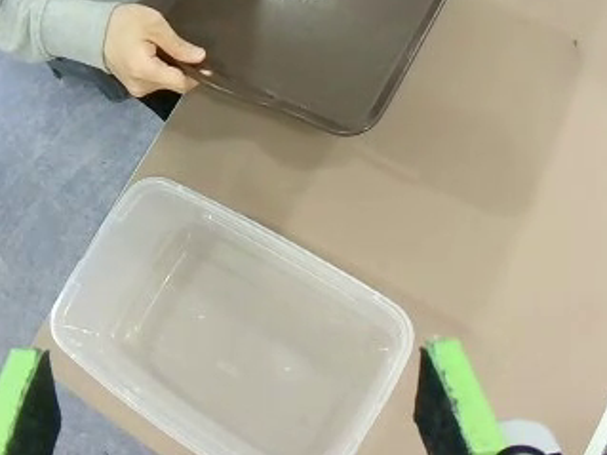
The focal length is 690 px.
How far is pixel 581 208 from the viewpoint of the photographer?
70.8 centimetres

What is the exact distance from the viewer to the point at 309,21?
66.5 cm

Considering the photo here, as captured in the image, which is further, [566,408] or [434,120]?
[434,120]

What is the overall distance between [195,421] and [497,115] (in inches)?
18.30

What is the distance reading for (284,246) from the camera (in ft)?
2.14

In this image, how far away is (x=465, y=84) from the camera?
2.521 ft

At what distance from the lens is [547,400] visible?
0.66 m

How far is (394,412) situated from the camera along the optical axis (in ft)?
2.25

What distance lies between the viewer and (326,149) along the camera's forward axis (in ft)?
2.55

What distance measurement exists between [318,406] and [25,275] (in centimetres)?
133.3

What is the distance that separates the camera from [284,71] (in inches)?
25.79

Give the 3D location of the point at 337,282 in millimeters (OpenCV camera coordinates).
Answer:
(32, 51, 635)

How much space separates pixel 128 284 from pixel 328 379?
23.8 cm

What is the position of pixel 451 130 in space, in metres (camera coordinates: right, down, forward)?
(0.168, -0.106, 0.757)

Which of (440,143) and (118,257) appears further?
(440,143)

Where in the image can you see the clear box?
(236, 339)

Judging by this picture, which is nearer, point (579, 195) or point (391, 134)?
point (579, 195)

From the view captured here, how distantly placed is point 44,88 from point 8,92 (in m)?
0.14
